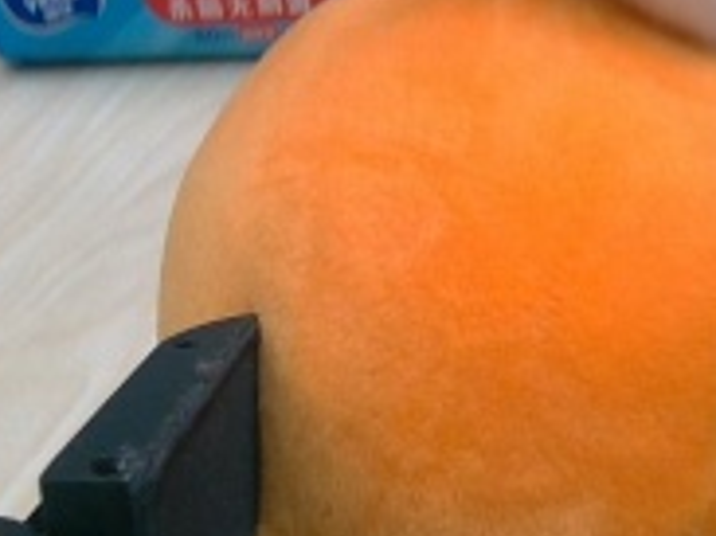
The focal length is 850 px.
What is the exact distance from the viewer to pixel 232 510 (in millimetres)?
82

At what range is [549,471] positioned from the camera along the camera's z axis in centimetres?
7.6

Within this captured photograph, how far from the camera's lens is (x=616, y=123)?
8.4 cm

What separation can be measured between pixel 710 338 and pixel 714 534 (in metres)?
0.018

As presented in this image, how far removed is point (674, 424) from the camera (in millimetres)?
75

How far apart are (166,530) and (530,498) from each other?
0.104ft

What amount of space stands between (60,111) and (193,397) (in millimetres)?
244

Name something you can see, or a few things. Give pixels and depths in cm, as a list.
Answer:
- ball [549,361]: 7.7 cm

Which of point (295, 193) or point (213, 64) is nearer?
point (295, 193)

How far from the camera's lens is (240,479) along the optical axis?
0.275 feet

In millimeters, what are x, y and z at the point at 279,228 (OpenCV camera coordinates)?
(-8, -4, 92)

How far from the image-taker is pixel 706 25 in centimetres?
10.2

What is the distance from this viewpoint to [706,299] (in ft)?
0.250

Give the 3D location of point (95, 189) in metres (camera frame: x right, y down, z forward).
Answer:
(-0.076, -0.023, 0.263)

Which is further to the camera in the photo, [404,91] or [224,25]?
[224,25]

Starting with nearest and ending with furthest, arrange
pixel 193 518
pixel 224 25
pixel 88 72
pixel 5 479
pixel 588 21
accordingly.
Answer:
pixel 193 518 < pixel 588 21 < pixel 5 479 < pixel 224 25 < pixel 88 72

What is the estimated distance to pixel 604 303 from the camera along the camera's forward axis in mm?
77

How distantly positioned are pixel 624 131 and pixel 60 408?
0.159 metres
